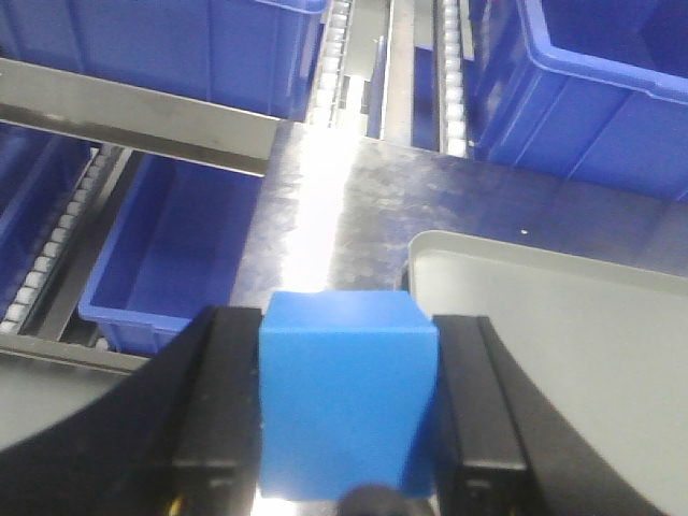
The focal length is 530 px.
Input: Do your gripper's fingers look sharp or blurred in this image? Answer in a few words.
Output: Blurred, out of focus
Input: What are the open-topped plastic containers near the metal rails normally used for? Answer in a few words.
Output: Storing or carrying items
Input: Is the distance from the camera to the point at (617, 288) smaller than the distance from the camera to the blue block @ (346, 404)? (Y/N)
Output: N
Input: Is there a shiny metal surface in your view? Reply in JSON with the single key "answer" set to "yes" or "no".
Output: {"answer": "yes"}
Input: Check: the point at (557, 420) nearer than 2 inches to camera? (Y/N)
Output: N
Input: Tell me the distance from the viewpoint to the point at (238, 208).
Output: roughly 49.6 inches
